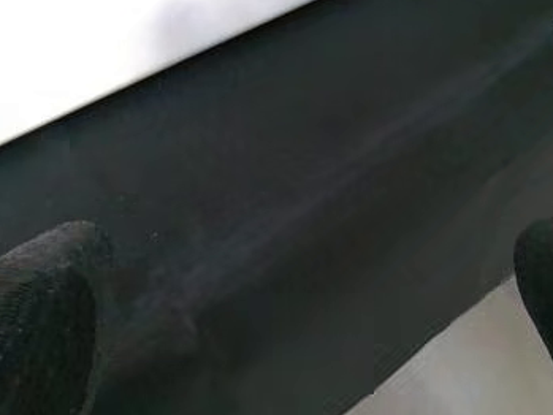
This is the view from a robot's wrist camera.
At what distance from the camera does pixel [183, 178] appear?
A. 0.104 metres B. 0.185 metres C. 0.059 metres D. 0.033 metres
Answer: B. 0.185 metres
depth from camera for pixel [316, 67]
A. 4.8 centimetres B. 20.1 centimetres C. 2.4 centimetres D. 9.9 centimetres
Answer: B. 20.1 centimetres
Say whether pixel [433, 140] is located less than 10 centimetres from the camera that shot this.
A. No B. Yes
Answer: A. No
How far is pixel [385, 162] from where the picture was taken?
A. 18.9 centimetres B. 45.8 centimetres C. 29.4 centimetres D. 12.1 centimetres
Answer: A. 18.9 centimetres
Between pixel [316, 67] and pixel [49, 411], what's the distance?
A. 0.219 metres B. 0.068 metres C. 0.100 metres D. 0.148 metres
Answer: D. 0.148 metres
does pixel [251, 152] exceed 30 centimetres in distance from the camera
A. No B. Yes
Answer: A. No
